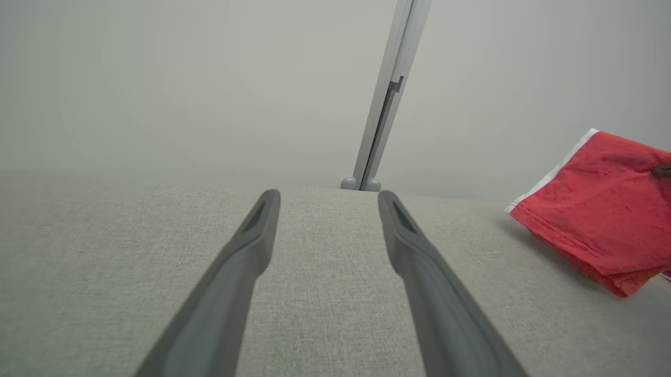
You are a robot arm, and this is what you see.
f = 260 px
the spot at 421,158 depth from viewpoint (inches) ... 27.3
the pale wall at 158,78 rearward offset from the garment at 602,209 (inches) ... 9.9
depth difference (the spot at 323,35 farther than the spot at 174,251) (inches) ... 11.9
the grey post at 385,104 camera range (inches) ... 24.5
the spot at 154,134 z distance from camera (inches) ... 22.2
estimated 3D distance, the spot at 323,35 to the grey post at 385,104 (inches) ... 8.3
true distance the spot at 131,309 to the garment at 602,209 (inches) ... 16.9
